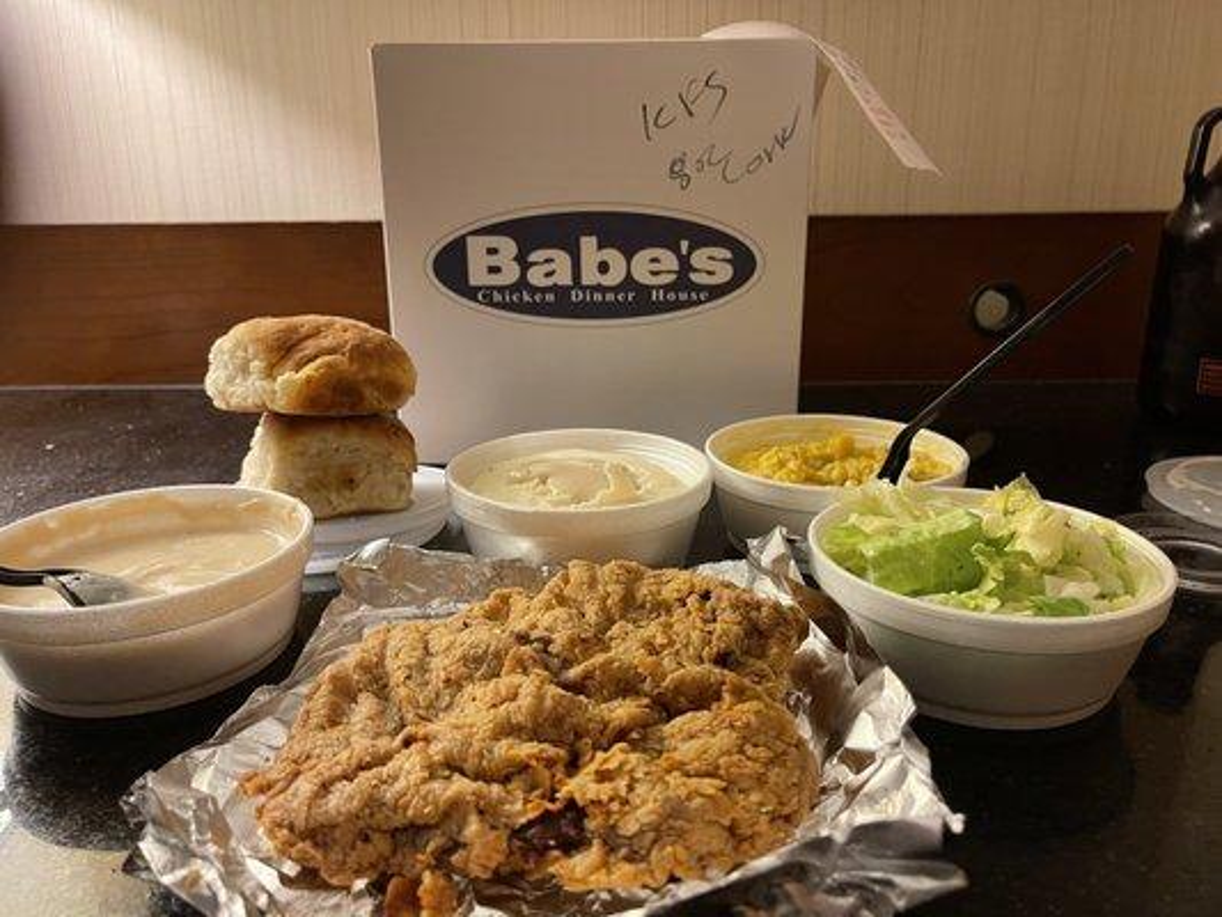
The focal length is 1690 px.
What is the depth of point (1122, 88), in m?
0.90
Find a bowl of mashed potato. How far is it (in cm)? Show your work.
Location: (581, 496)
Opposite edges: (450, 496), (707, 496)
Size in pixels = 707 − 450 = 257 px
True size ≈ 10.4 cm
Distance = focal length × true size ÷ size in pixels = 1690 × 10.4 ÷ 257 = 68.4 cm
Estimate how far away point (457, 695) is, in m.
0.54
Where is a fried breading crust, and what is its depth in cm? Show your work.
Location: (551, 737)
Opposite edges: (244, 787), (785, 695)
Size in pixels = √((785 − 244)² + (787 − 695)²) = 549 px
True size ≈ 16.7 cm
Distance = focal length × true size ÷ size in pixels = 1690 × 16.7 ÷ 549 = 51.4 cm
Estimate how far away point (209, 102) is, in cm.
90.9
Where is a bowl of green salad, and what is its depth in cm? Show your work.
Location: (993, 599)
Opposite edges: (810, 549), (1145, 640)
Size in pixels = √((1145 − 810)² + (640 − 549)²) = 347 px
True size ≈ 12.0 cm
Distance = focal length × true size ÷ size in pixels = 1690 × 12.0 ÷ 347 = 58.4 cm
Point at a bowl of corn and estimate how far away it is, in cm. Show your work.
Location: (812, 466)
Opposite edges: (714, 480), (959, 445)
Size in pixels = √((959 − 714)² + (480 − 445)²) = 247 px
True size ≈ 10.6 cm
Distance = focal length × true size ÷ size in pixels = 1690 × 10.6 ÷ 247 = 72.5 cm
